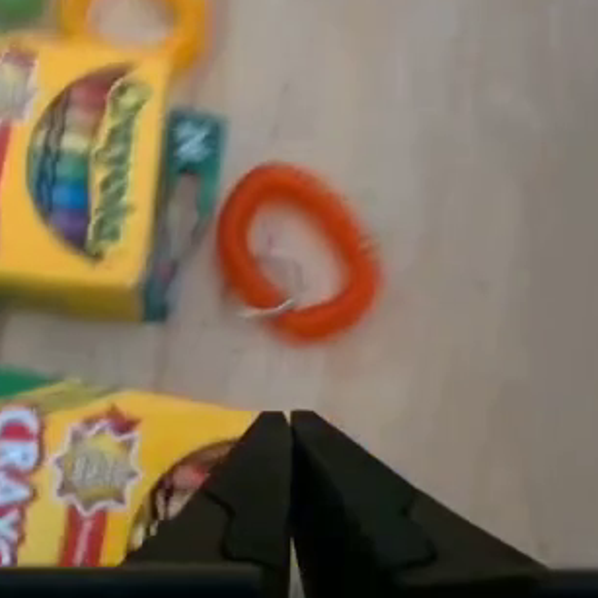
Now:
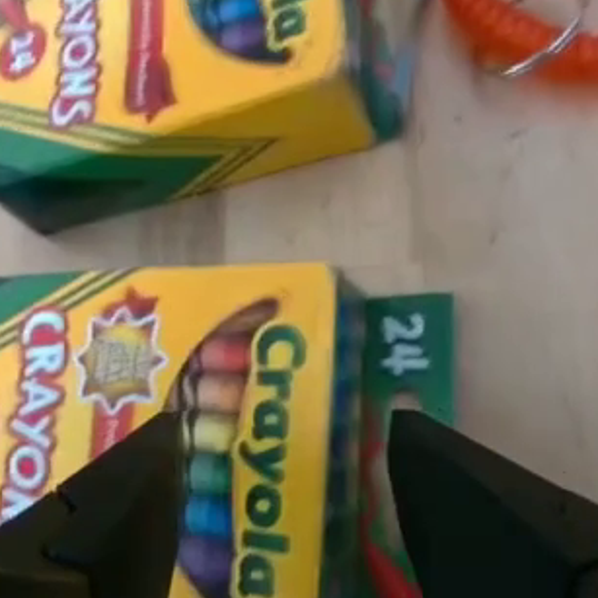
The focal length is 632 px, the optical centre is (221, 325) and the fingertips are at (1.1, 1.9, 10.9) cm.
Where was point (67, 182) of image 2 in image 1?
out of view
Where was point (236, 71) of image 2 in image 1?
[56, 248]
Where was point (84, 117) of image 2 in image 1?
out of view
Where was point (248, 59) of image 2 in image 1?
[68, 243]
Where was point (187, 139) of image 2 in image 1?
out of view
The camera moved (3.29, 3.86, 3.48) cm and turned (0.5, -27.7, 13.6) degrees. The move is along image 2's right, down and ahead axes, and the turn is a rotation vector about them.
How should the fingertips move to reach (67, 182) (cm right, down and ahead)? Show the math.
Same point in image 1: out of view, so can't triangulate
Depth ~ 16.5 cm
Right of the camera = (x - centre x) * depth / focal length = (67 - 221) * 16.5 / 632 = -4.0 cm
Down from the camera = (y - centre y) * depth / focal length = (182 - 325) * 16.5 / 632 = -3.7 cm
From the fingertips = (right, down, depth) - fingertips = (-4.0, -3.7, 16.5) - (1.1, 1.9, 10.9) = (-5.1, -5.6, 5.6) cm
Between the fingers? no
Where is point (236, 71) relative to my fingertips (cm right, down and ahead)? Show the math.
Same point in image 1: (56, 248)
Lens distortion: small
With the camera's turn undone = (56, 248) rotated by (-0.5, 27.7, -13.6) degrees = (352, 259)
Parallax in y = 259 - 71 = 188 px
Pixels from centre = 259 - 325 = -66 px
Depth = (focal length * move down - pixels from centre * move ahead) / parallax = (632 * 3.86 - (-66) * 3.48) / 188 = (2439.52 - (-229.68)) / 188 = 2669.2 / 188 = 14.2 cm
Right of the camera = (x - centre x) * depth / focal length = (236 - 221) * 14.2 / 632 = 0.3 cm
Down from the camera = (y - centre y) * depth / focal length = (71 - 325) * 14.2 / 632 = -5.7 cm
From the fingertips = (right, down, depth) - fingertips = (0.3, -5.7, 14.2) - (1.1, 1.9, 10.9) = (-0.8, -7.6, 3.3) cm
Between the fingers? no
